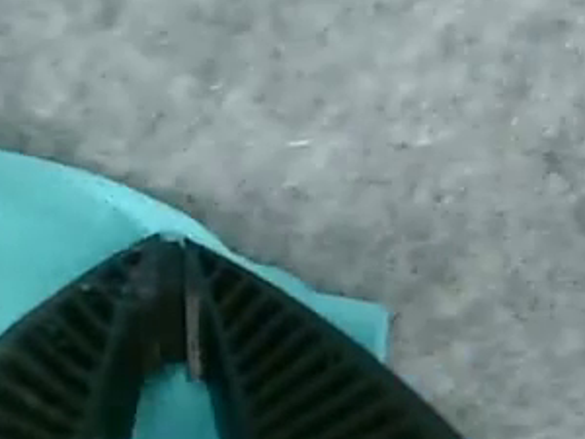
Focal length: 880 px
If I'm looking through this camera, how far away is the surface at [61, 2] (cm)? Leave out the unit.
11.1
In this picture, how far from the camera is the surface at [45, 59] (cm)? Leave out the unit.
11.3
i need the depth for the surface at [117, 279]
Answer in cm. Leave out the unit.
11.7
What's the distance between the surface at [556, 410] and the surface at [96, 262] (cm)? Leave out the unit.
7.6
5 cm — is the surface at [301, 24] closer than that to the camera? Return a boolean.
False
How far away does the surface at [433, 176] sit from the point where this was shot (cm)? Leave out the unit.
12.8
